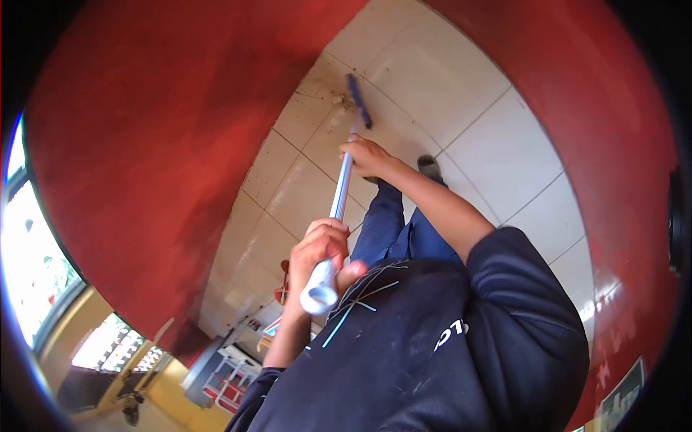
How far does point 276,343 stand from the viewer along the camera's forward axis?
304 millimetres

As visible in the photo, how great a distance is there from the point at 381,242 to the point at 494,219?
88.7cm

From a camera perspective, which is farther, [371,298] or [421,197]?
[421,197]

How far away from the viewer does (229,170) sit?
50.30 inches

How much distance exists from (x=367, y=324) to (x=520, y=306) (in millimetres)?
179

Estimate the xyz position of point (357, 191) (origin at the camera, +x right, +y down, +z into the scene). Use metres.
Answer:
(0.067, -0.178, 1.291)

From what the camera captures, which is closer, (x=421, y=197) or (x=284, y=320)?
(x=284, y=320)

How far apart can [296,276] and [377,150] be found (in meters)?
0.32

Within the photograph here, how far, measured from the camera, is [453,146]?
3.406ft

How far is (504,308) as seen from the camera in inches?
6.15

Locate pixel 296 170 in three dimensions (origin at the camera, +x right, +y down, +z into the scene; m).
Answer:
(-0.966, -1.003, 4.172)

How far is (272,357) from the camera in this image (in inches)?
12.15

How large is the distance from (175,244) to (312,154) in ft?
3.54

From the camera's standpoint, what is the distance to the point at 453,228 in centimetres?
36.5

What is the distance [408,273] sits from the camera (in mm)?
320

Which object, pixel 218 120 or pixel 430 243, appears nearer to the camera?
pixel 430 243

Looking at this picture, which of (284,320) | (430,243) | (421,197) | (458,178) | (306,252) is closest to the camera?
(306,252)

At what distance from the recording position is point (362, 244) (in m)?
0.71

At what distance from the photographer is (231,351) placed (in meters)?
2.20

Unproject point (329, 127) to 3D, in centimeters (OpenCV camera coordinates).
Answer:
(-9.5, -55.0, 120.8)

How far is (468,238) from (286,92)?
1.25 m

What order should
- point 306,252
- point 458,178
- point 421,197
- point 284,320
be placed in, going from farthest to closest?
1. point 458,178
2. point 421,197
3. point 284,320
4. point 306,252

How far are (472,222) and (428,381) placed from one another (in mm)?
292
